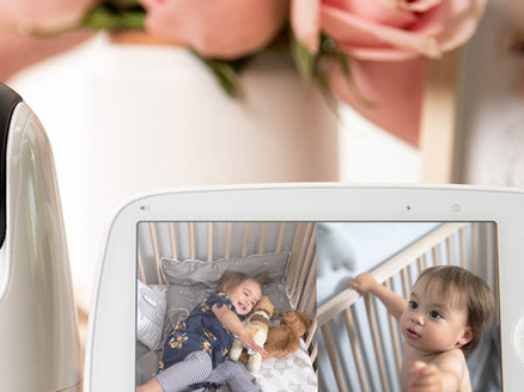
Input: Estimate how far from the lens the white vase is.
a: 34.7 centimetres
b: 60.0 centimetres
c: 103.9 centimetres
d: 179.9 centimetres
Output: b: 60.0 centimetres
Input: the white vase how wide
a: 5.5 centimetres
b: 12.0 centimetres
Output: b: 12.0 centimetres
